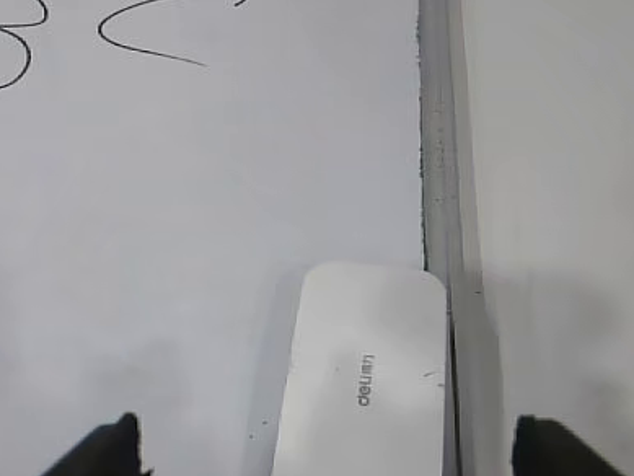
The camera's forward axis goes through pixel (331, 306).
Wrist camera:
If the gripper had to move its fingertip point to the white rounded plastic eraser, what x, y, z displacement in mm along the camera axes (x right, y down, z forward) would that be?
(12, 16, 176)

